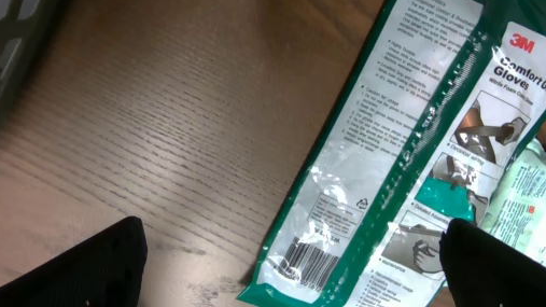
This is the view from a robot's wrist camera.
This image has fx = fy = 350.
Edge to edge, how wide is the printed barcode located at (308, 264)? Measured across, the printed barcode located at (308, 264) comes to 3.6 cm.
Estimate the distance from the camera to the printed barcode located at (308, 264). The camera sees the printed barcode located at (308, 264) at a depth of 25.1 cm.
